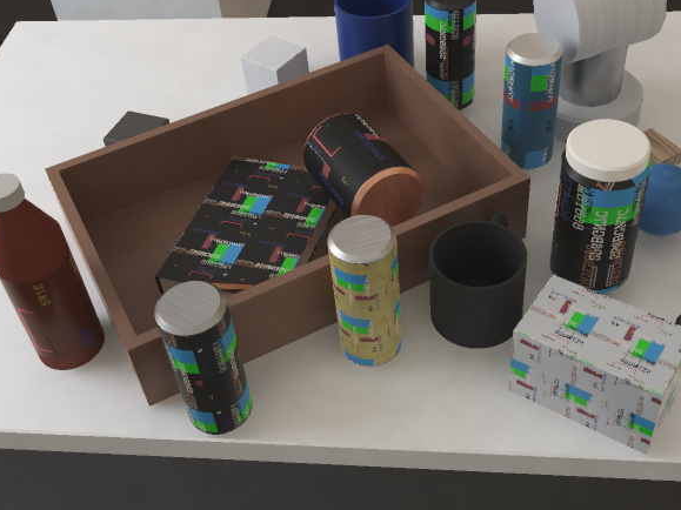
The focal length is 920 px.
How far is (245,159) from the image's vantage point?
0.95 m

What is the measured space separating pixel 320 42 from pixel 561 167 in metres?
0.48

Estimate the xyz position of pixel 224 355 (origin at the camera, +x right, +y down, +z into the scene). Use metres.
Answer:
(-0.087, 0.075, 0.688)

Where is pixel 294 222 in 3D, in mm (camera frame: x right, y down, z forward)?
(-44, -31, 879)

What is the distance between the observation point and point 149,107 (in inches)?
42.40

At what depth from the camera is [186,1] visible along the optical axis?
1944mm

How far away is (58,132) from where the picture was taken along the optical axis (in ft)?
3.47

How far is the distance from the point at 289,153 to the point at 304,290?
0.843ft

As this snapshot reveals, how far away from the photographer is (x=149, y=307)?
85.2 cm

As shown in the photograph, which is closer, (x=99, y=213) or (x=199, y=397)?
(x=199, y=397)

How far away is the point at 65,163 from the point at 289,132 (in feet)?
0.78

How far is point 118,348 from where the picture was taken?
2.704ft

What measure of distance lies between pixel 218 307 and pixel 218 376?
0.06 meters

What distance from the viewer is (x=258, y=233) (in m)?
0.87

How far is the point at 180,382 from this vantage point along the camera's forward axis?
70.9 centimetres

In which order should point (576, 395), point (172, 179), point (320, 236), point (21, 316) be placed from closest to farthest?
1. point (576, 395)
2. point (21, 316)
3. point (320, 236)
4. point (172, 179)
